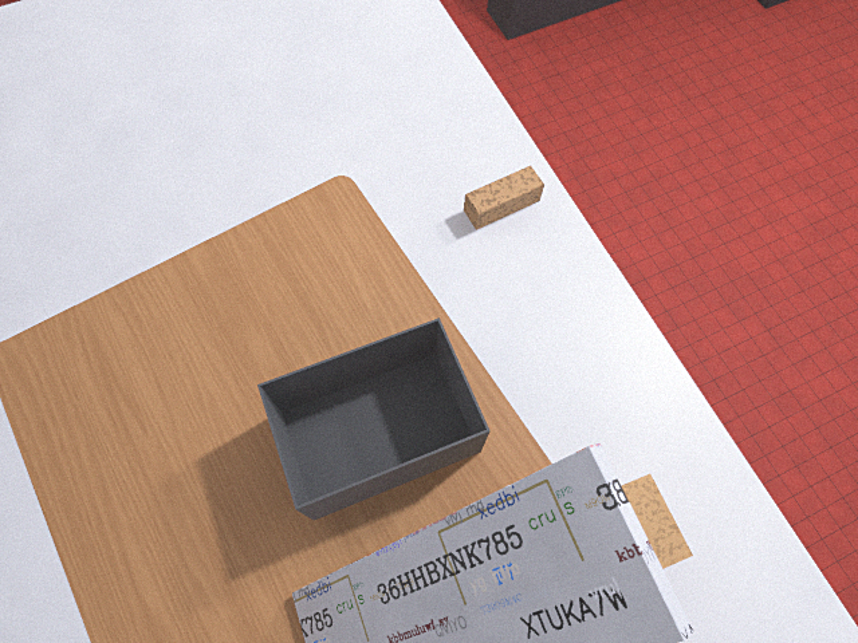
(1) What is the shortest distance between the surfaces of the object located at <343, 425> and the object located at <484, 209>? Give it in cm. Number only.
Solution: 12.1
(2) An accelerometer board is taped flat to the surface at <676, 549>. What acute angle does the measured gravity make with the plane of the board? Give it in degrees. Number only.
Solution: 90
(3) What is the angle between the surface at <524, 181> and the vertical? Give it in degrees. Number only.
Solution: 90
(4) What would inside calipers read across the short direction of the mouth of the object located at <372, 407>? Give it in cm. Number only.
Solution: 8.5
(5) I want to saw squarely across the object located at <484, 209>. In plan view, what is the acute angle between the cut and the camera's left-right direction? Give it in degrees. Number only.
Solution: 61
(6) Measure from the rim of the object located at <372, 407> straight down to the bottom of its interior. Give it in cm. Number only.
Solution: 6.9
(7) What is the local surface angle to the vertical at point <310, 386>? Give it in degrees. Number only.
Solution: 0
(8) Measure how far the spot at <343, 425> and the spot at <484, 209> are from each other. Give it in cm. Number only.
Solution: 21.6
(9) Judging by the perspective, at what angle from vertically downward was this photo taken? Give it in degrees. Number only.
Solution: 23
